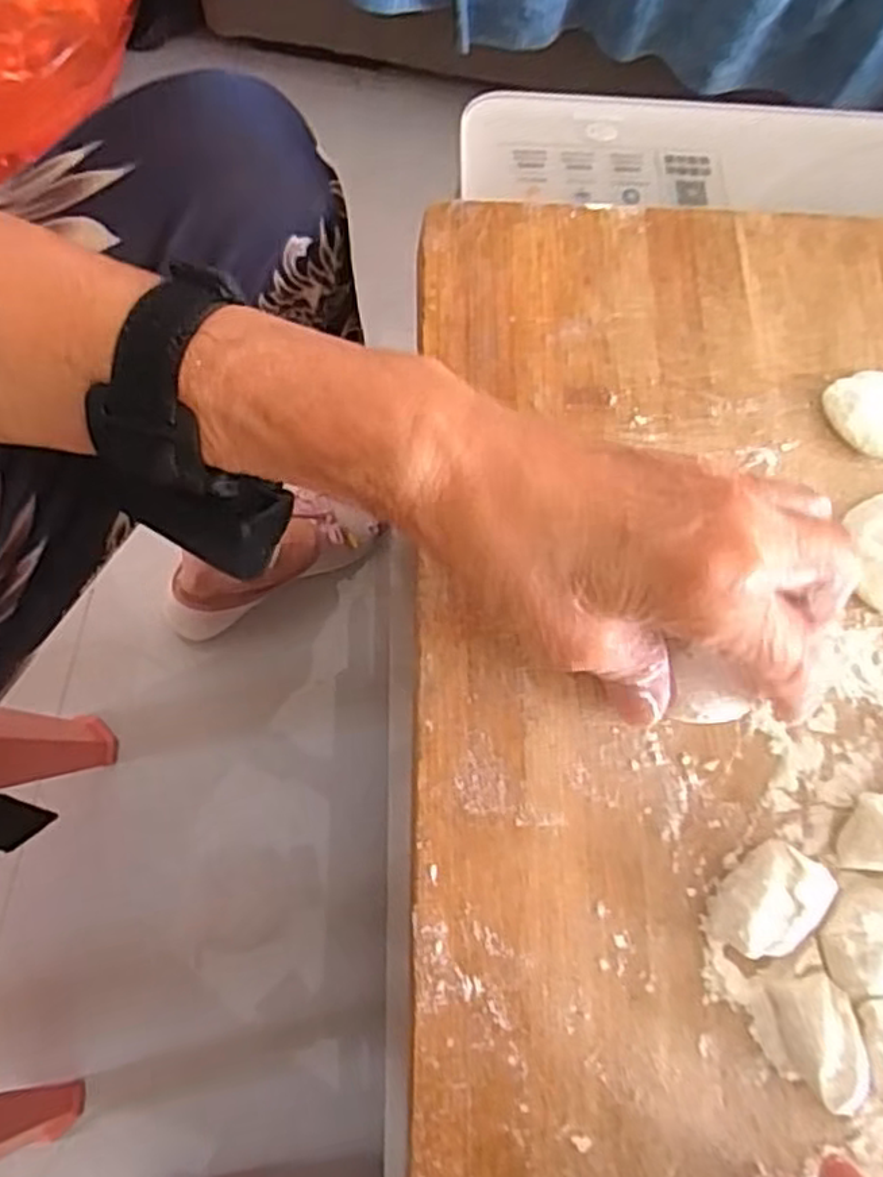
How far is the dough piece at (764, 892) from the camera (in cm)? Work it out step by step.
Edge pixels: (800, 852), (738, 954)
Physical size ≈ 3.6 cm
Apparent size = sqrt((800 - 738)^2 + (954 - 852)^2) = 119 px
Focal length ≈ 850 px
Distance = focal length * physical size / apparent size = 850 * 3.6 / 119 = 25.7 cm
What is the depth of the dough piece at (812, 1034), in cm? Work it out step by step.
Edge pixels: (799, 977), (848, 1116)
Physical size ≈ 4.3 cm
Apparent size = sqrt((848 - 799)^2 + (1116 - 977)^2) = 147 px
Distance = focal length * physical size / apparent size = 850 * 4.3 / 147 = 24.9 cm
